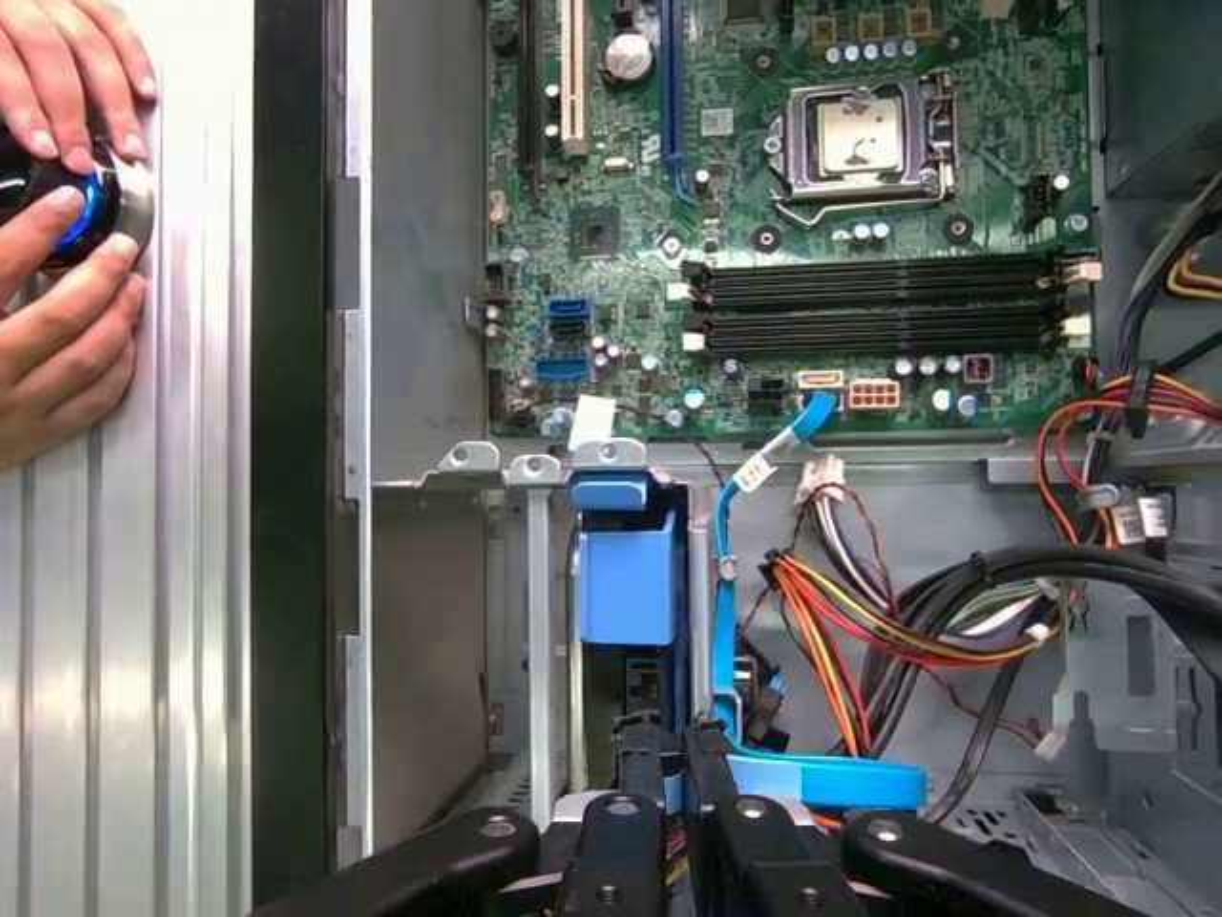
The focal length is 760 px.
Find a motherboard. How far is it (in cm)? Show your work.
Position in the image: (760, 205)
Edge pixels: (487, 219), (1091, 219)
Apparent size = 1091 - 487 = 604 px
True size: about 24.5 cm
Distance from the camera = focal length * true size / apparent size = 760 * 24.5 / 604 = 30.8 cm
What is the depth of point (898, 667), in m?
0.258
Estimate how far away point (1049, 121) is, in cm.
29.9
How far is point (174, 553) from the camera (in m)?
0.376
